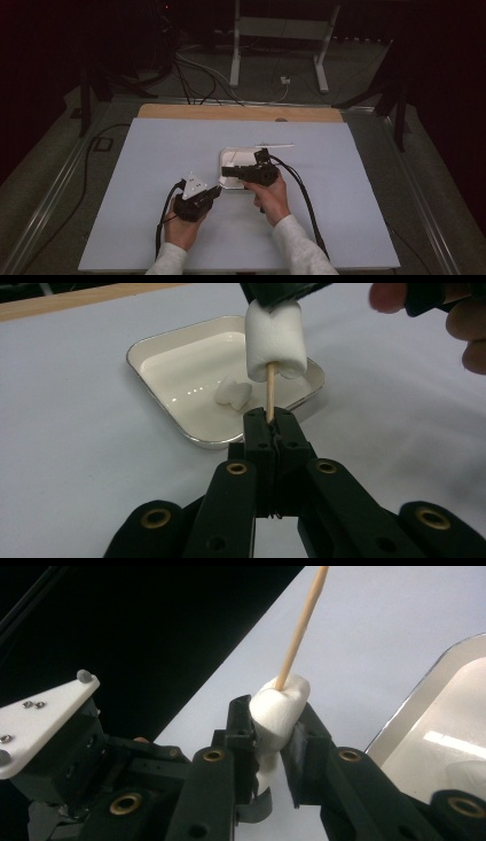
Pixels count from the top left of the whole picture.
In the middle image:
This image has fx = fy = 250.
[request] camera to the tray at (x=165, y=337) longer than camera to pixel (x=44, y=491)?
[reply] Yes.
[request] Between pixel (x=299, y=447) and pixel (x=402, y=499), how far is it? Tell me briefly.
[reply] Pixel (x=402, y=499) and pixel (x=299, y=447) are 152 millimetres apart.
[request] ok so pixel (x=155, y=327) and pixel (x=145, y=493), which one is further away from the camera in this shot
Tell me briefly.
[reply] Checking pixel (x=155, y=327) against pixel (x=145, y=493), the farther from the camera turns out to be pixel (x=155, y=327).
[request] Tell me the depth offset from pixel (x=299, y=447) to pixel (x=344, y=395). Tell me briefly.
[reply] Depth-wise, pixel (x=344, y=395) exceeds pixel (x=299, y=447) by 171 millimetres.
